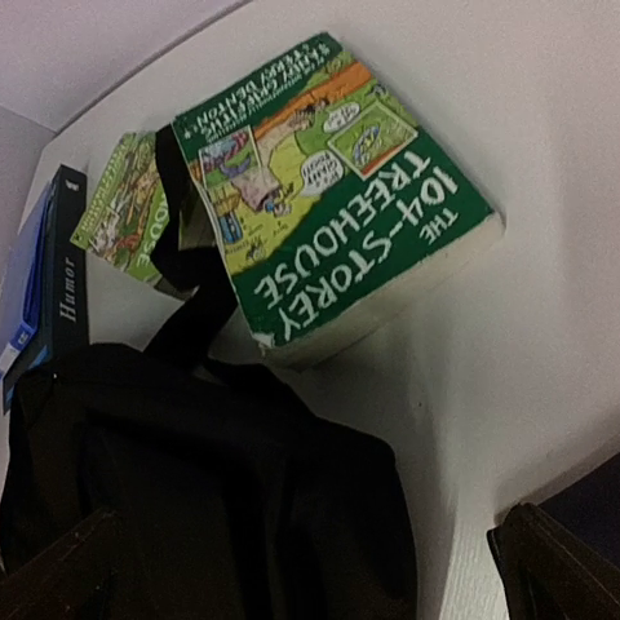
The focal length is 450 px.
Does the left half of the photo contain less or more of the bag at pixel <200, 491> than the right half? Return JSON.
=> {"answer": "more"}
As a diptych made by cutting this image in two, which panel shows the part of the bag at pixel <200, 491>, right or left? Return JSON.
=> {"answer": "left"}
